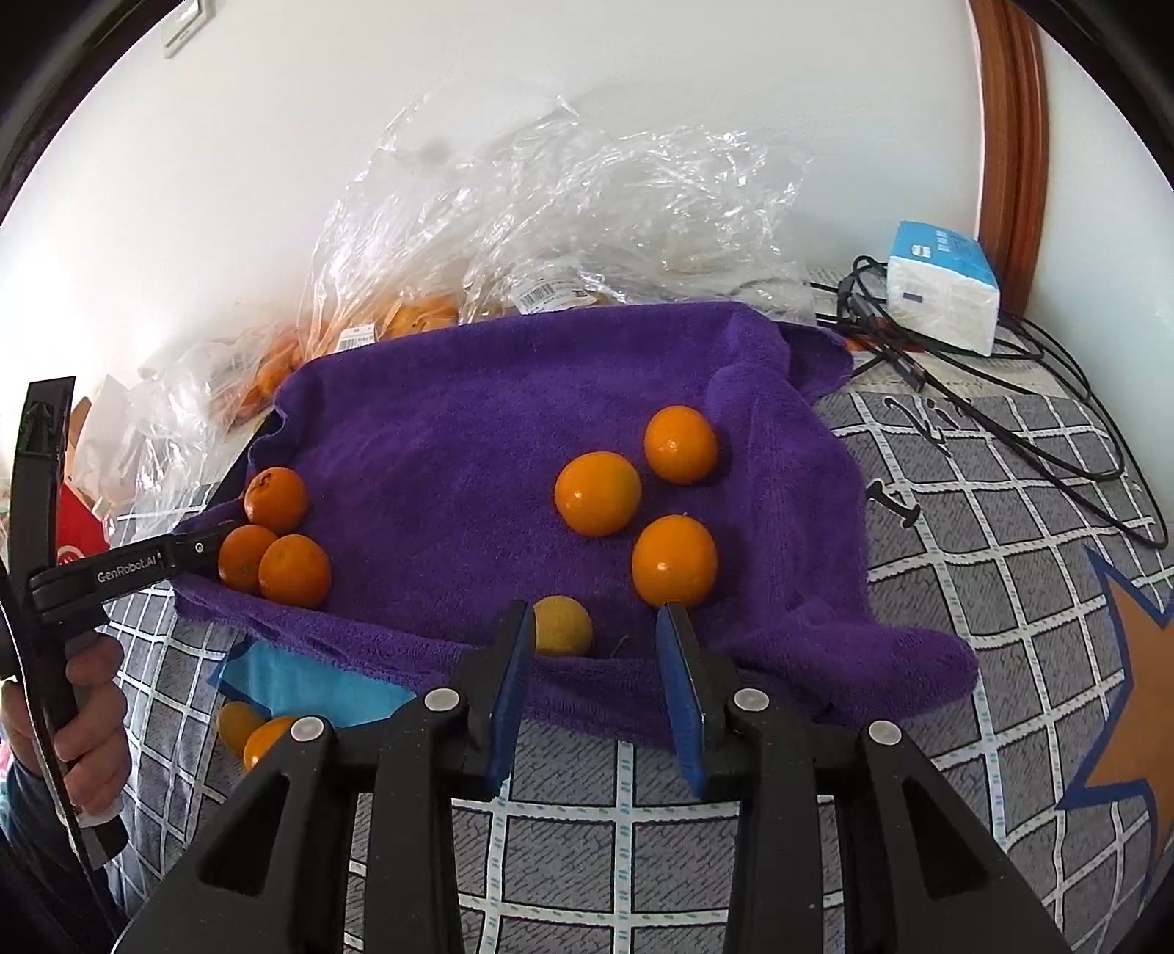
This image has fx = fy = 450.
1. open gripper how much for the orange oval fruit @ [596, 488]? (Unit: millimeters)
34 mm.
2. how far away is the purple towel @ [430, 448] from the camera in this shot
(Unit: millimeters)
244 mm.
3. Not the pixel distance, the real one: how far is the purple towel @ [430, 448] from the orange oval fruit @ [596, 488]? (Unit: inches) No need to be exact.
5 in.
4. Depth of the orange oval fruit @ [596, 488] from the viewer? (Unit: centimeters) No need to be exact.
17 cm.
